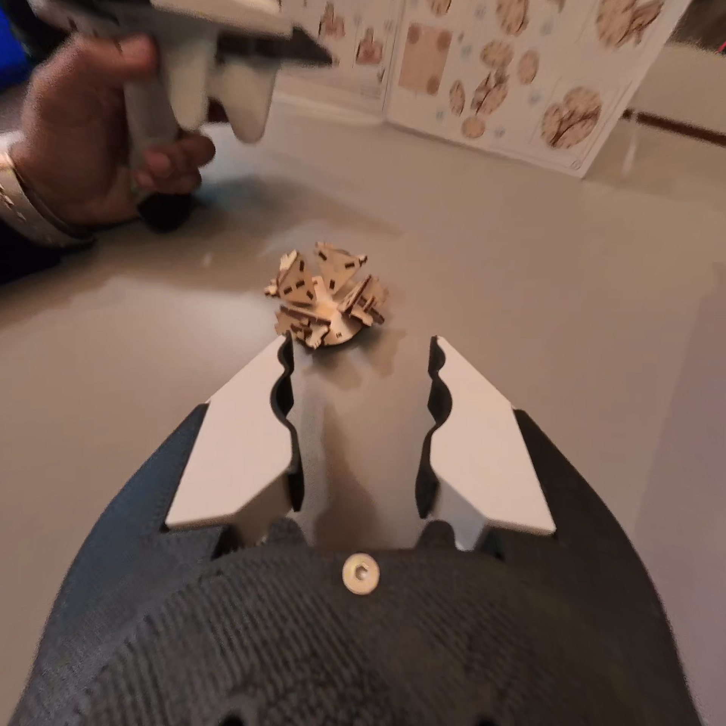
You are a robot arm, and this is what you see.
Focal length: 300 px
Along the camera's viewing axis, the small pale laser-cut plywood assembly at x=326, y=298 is 18.7cm out.
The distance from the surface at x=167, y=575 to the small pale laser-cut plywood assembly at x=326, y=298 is 15.4cm.
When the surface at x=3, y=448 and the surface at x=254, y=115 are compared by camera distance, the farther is the surface at x=254, y=115.
